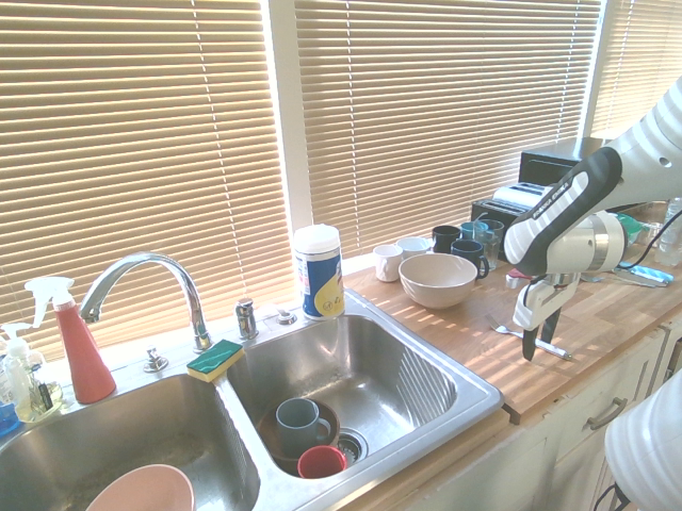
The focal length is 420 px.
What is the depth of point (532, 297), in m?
0.738
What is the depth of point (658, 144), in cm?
45.3
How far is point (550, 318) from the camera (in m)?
0.864
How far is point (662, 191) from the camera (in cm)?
47.7
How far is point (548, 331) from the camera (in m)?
0.876
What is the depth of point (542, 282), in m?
0.769
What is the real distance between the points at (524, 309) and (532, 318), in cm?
2.1
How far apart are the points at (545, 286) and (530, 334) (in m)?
0.105
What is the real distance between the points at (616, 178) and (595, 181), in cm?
2.2
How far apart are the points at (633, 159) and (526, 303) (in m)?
0.331
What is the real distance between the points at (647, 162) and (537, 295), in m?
0.321
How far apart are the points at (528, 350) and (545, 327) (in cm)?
9.1
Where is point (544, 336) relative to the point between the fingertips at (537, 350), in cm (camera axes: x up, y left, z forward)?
2.4, -2.5, 2.4
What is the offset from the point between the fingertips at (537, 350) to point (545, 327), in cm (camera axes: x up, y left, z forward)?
4.5, -2.3, 1.6
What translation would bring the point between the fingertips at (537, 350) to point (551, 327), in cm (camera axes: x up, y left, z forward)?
4.7, -3.1, 0.5
